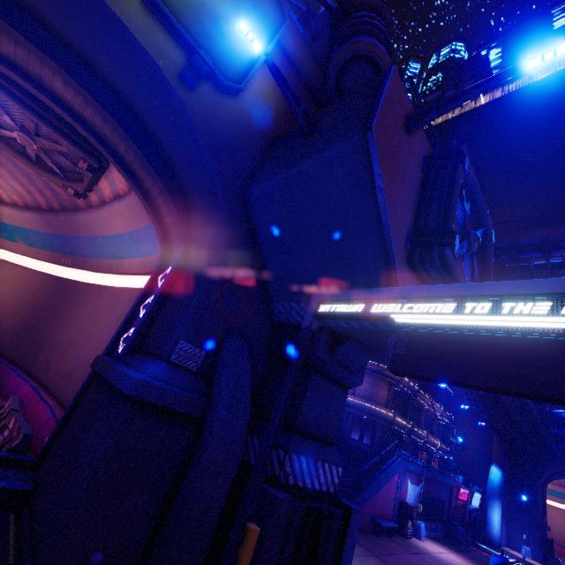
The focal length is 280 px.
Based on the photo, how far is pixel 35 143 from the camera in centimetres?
1261

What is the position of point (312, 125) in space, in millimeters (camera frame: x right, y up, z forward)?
(969, 4984, 8984)

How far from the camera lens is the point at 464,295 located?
4.61 meters

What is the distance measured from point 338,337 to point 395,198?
4.64 meters

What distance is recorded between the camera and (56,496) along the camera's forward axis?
22.1 feet

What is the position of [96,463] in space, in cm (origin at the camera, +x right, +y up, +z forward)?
(-417, -405, 633)

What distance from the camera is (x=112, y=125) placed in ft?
32.8

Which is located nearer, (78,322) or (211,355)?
(211,355)

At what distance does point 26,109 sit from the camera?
10.6 m

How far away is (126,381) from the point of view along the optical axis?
6941 mm

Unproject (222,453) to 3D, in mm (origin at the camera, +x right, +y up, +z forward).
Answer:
(-1472, -4221, 6980)

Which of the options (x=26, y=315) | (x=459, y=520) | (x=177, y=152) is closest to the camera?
(x=177, y=152)

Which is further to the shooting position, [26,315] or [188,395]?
[26,315]

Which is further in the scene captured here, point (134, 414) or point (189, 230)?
point (189, 230)

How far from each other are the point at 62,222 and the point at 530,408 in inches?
1570

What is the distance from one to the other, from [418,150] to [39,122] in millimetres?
13785

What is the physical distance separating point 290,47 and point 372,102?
7.57 metres

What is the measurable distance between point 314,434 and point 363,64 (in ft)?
45.6

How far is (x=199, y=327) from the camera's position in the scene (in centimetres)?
862

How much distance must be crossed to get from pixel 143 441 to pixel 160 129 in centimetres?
991

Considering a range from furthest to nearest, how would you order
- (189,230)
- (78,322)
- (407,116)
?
(78,322) > (189,230) > (407,116)

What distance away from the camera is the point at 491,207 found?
71.8 metres

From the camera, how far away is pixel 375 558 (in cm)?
1366
